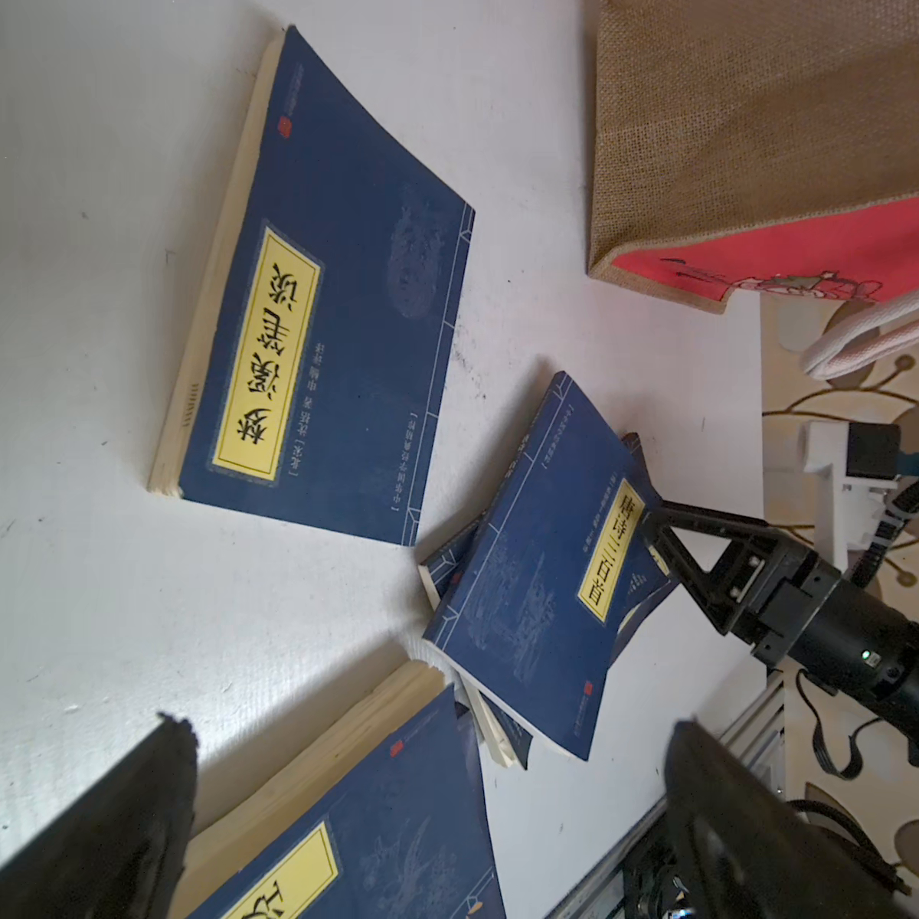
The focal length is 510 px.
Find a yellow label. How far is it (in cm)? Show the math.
Pixel: (283, 292)
Edges: (245, 473), (294, 247)
Size in the image = √((294 - 245)² + (473 - 247)²) = 231 px
Actual size ≈ 9.2 cm
Depth = focal length × actual size / size in the image = 510 × 9.2 / 231 = 20.3 cm
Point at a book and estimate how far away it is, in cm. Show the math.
Pixel: (309, 387)
Edges: (280, 519), (374, 119)
Size in the image = √((374 - 280)² + (519 - 119)²) = 411 px
Actual size ≈ 18.4 cm
Depth = focal length × actual size / size in the image = 510 × 18.4 / 411 = 22.8 cm
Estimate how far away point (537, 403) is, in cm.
34.9
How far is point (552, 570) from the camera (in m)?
0.325
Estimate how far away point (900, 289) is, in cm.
34.6
